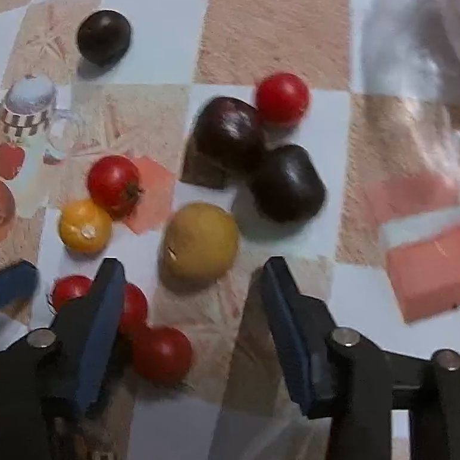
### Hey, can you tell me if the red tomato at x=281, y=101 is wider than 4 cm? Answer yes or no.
No

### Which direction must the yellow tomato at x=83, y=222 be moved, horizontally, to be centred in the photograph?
Right

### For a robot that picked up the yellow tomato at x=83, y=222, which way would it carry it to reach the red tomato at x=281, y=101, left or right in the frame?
Right

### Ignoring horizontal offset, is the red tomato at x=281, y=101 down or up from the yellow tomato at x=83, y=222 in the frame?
Up

